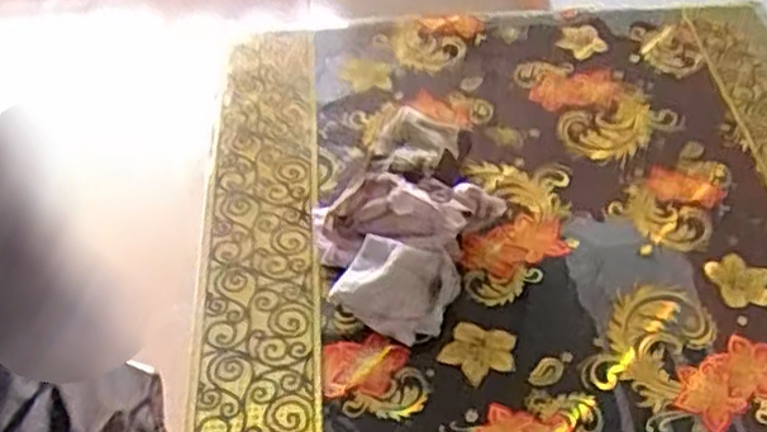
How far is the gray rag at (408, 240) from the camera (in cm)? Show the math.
Endpoints: (455, 128), (352, 316)
Physical size ≈ 17.7 cm
Size in pixels = √((455 - 352)² + (316 - 128)²) = 214 px
Focal length ≈ 850 px
Distance from the camera = focal length · physical size / size in pixels = 850 · 17.7 / 214 = 70.3 cm
